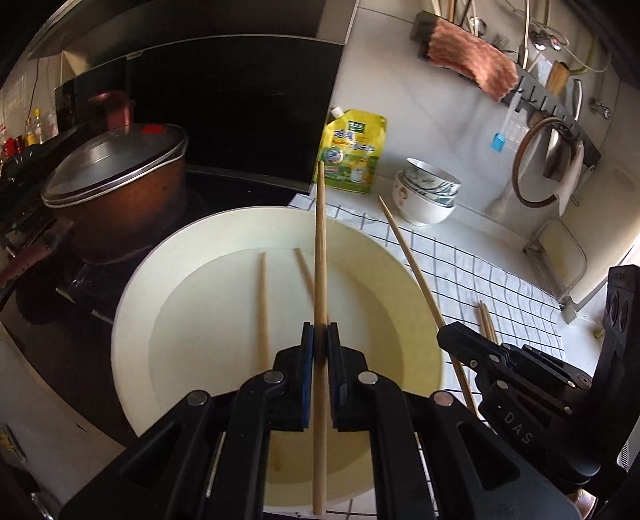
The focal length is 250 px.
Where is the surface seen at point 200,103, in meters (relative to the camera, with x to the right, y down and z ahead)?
(-0.230, -0.318, 0.351)

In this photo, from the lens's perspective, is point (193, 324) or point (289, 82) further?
point (289, 82)

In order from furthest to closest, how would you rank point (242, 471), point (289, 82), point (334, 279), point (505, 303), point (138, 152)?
point (505, 303), point (289, 82), point (334, 279), point (138, 152), point (242, 471)

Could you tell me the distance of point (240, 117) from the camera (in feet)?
1.232

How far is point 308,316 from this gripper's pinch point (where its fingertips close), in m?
0.123

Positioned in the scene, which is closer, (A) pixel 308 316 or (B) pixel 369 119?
(A) pixel 308 316

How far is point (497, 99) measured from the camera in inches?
10.34

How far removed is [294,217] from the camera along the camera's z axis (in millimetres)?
282

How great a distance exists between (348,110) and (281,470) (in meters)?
0.559

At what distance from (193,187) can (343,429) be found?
0.477 metres

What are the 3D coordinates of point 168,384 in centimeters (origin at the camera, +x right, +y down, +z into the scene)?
(-13.5, 10.3, 17.1)

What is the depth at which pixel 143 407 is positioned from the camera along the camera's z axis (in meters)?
0.128

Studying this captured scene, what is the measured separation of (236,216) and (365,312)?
0.595 ft

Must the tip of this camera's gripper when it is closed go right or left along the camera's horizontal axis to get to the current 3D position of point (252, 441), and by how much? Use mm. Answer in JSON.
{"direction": "left", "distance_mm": 16}

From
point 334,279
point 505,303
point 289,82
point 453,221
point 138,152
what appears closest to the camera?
point 138,152

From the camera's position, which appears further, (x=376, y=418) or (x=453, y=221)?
(x=453, y=221)

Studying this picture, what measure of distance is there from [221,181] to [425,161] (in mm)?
437

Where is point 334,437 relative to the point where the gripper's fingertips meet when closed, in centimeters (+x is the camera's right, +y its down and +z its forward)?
(1.3, 11.0, 4.4)

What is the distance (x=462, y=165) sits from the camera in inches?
17.97

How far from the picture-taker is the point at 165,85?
12.41 inches

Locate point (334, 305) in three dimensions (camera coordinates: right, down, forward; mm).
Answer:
(16, 41, 269)

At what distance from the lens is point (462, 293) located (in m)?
0.366

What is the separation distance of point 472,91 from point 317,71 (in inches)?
12.72

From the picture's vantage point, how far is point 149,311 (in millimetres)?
194

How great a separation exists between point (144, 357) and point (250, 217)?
0.616ft

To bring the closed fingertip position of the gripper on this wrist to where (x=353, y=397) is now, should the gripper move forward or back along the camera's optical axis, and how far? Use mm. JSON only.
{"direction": "back", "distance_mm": 58}

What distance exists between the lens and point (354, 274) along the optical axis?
30.3 cm
